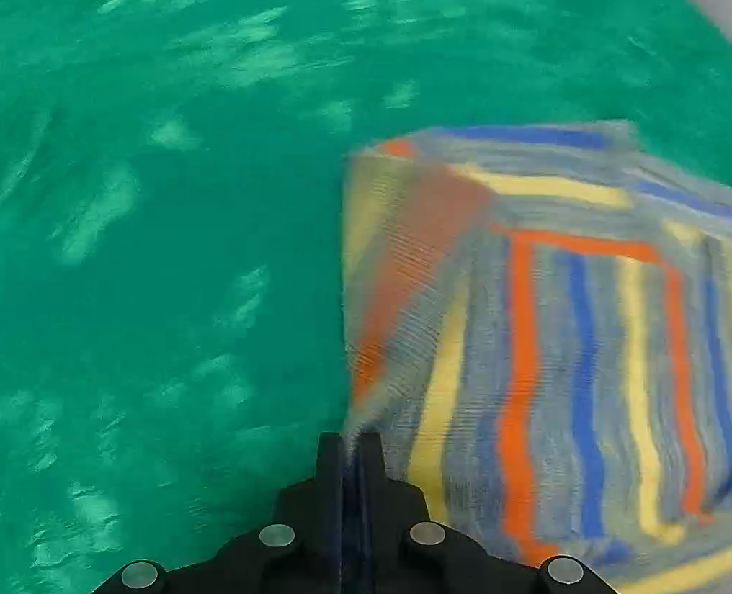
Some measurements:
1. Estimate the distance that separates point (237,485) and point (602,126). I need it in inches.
9.3 inches
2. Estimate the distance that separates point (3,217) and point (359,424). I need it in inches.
6.9 inches
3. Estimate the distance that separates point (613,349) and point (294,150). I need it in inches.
5.8 inches
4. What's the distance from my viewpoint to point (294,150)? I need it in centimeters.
17.6 centimeters
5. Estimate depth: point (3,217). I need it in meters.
0.145 meters
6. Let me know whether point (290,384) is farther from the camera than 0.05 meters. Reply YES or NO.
YES
